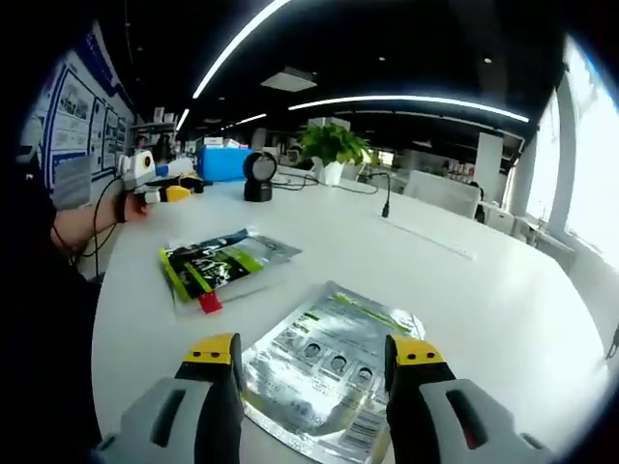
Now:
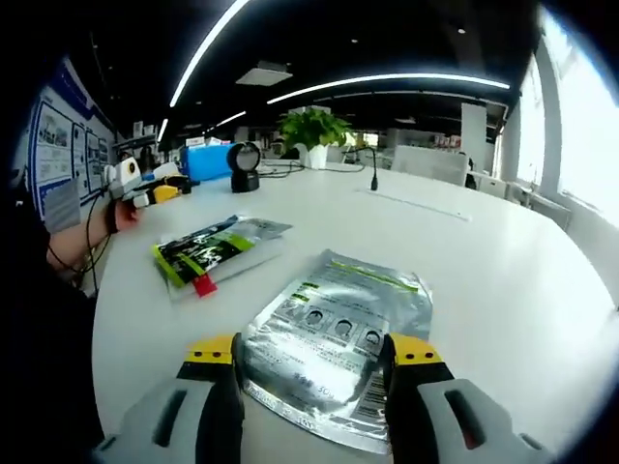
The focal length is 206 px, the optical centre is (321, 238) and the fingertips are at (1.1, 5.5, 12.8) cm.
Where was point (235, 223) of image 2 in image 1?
[245, 239]
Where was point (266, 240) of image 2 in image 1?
[275, 264]
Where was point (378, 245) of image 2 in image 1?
[381, 279]
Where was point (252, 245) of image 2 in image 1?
[261, 267]
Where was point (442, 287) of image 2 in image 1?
[437, 325]
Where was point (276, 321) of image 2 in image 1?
[275, 349]
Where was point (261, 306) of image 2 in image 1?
[263, 332]
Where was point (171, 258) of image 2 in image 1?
[178, 267]
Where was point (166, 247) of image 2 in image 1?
[174, 253]
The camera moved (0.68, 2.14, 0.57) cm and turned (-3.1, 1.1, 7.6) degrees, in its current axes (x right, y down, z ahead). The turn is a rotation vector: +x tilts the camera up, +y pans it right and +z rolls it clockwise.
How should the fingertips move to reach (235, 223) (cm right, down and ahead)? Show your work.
Same point in image 1: (245, 239)
Lens distortion: too large to triangulate
Depth ≈ 27.1 cm
Right of the camera ≈ -12.1 cm
Down from the camera ≈ -2.1 cm
From the fingertips = (right, down, depth) − fingertips = (-12.1, -2.1, 27.1) − (1.1, 5.5, 12.8) = (-13.2, -7.6, 14.3) cm
Between the fingers? no
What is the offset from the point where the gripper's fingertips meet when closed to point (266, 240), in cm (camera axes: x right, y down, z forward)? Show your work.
Same point in image 1: (275, 264)
Lens distortion: small
Corrected for the turn = (275, 264) rotated by (3.1, -1.1, -7.6) degrees = (274, 259)
Parallax in y = 259 − 240 = 19 px
Pixels from centre = 259 − 238 = 21 px
Depth = (focal length × move down − pixels from centre × move ahead) ÷ parallax = (206 × 2.14 − 21 × 0.57) ÷ 19 = (440.84 − 11.97) ÷ 19 = 428.87 ÷ 19 = 22.6 cm
Right of the camera ≈ -6.2 cm
Down from the camera ≈ 0.2 cm
From the fingertips = (right, down, depth) − fingertips = (-6.2, 0.2, 22.6) − (1.1, 5.5, 12.8) = (-7.3, -5.3, 9.8) cm
Between the fingers? no
